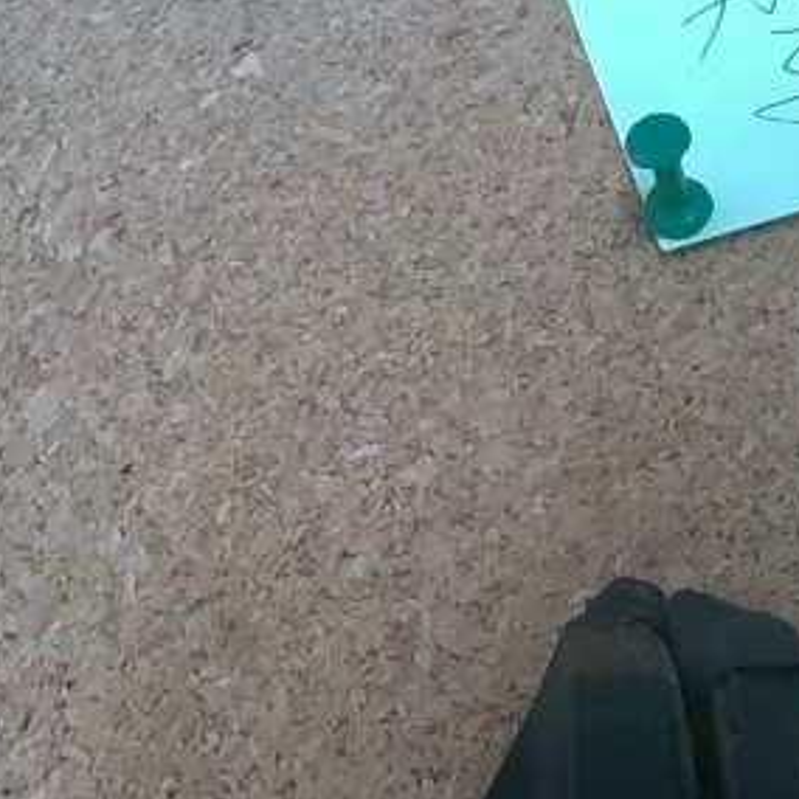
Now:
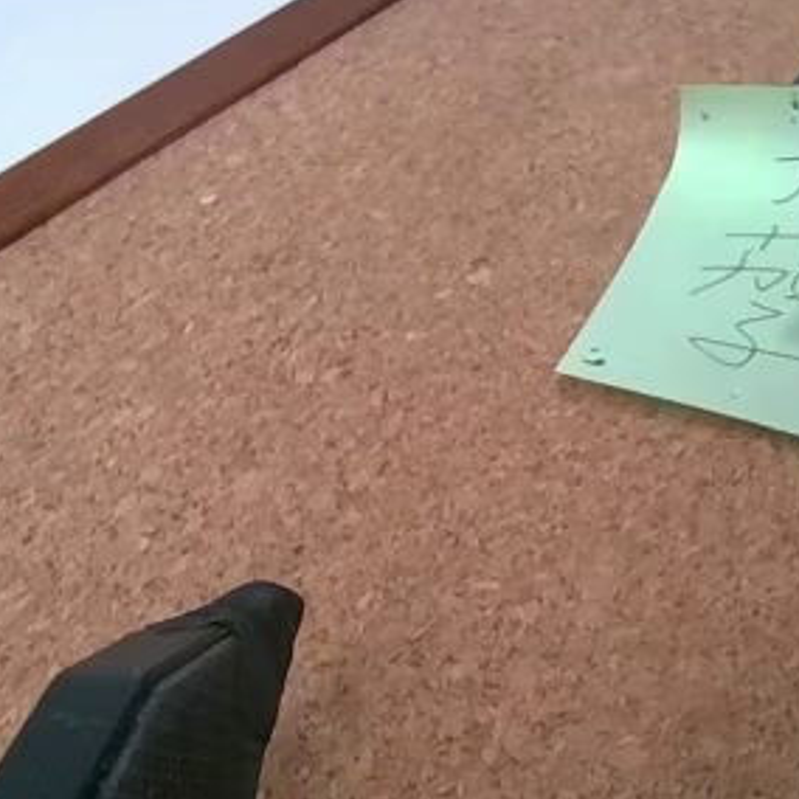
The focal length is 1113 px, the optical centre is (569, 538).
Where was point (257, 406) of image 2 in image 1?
[25, 302]
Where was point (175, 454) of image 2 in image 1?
out of view
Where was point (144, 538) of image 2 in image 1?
out of view
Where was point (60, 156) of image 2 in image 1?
out of view
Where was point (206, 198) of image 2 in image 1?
out of view
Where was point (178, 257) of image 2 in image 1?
out of view
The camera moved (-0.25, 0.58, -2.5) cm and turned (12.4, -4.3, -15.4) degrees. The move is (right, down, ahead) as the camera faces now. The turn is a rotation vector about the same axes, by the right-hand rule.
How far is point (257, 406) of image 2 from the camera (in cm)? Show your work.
Match in image 1: (25, 302)
Lens distortion: small
Without the rotation = (25, 302) rotated by (-12.4, 4.3, 15.4) degrees = (185, 431)
Parallax in x = 185 − 257 = -72 px
Pixels from centre = 185 − 569 = -384 px
Depth = (focal length × move right − pixels from centre × move ahead) / parallax = (1113 × (-0.25) − (-384) × (-2.5)) / (-72) = (-278.25 − 960) / (-72) = -1238.25 / (-72) = 17.2 cm
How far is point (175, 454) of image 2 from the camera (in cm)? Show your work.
Match in image 1: out of view, so can't triangulate
Depth by eye ≈ 16.2 cm
